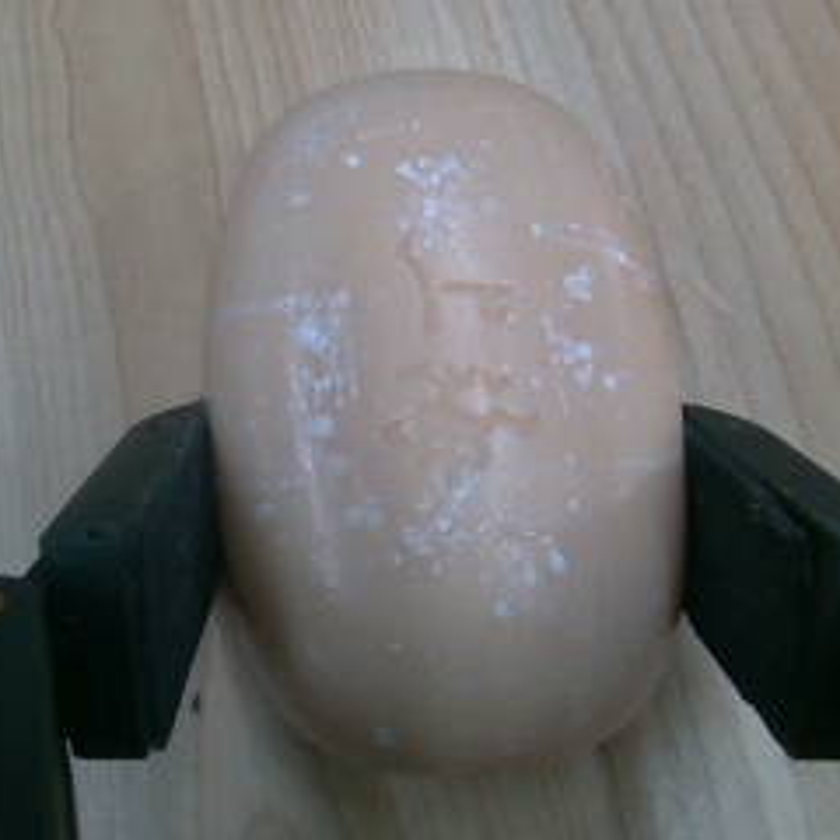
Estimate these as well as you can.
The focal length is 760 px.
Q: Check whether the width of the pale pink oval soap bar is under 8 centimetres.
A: Yep
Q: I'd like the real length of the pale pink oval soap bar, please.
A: 7.8 centimetres
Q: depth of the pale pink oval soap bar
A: 7.6 centimetres
